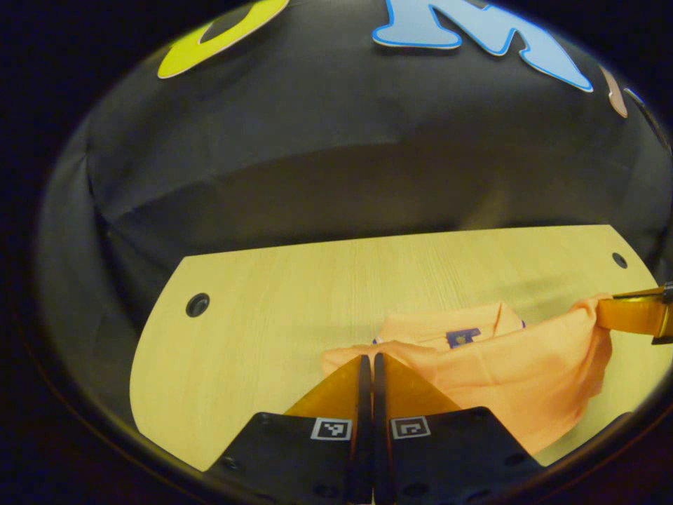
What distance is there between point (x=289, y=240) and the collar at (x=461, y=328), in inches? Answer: ~13.9 inches.
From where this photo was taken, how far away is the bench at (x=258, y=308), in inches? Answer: ~12.9 inches.
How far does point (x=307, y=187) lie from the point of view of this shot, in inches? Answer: ~13.9 inches.
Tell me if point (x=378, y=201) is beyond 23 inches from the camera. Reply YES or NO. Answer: NO.
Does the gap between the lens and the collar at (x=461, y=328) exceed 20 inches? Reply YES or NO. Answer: NO.
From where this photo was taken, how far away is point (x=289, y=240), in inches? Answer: ~17.4 inches.
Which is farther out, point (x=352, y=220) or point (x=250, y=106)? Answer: Point (x=352, y=220).
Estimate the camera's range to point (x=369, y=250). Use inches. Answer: ~15.6 inches.
